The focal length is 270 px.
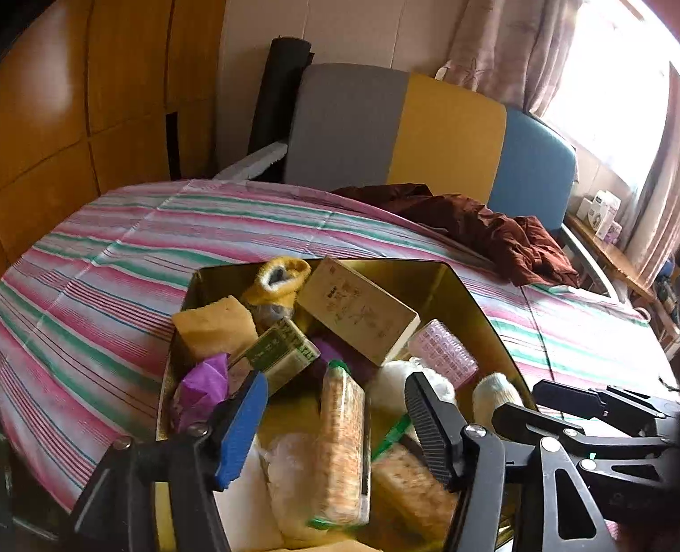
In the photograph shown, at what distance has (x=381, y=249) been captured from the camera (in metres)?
0.399

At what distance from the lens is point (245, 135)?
46.96 inches

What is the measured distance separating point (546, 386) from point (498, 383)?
40 mm

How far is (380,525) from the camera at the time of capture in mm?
132

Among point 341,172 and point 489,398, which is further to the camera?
point 341,172

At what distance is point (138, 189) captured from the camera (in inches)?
20.34

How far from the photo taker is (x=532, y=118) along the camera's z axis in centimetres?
74.9

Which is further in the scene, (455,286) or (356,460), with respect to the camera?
(455,286)

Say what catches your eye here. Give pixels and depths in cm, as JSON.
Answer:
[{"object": "sponge", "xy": [214, 326], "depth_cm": 18.1}, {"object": "gold tin", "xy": [464, 299], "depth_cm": 26.9}, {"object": "pink hair roller", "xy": [444, 355], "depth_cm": 22.2}, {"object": "cream carton", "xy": [359, 310], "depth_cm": 22.1}, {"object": "yellow sock", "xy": [281, 277], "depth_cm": 23.8}, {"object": "upright cracker pack", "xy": [341, 451], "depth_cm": 13.0}]

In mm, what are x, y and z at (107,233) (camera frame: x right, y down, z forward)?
(-425, -93, 366)

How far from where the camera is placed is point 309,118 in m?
0.871

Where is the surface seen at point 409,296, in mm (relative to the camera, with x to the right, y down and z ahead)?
(83, 23, 318)

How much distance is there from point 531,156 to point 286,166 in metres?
0.927

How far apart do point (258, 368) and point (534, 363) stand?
319 mm

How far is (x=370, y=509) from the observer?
14.1cm

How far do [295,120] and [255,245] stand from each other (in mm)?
738

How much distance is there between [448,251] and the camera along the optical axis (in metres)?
0.431

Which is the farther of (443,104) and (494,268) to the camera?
(443,104)
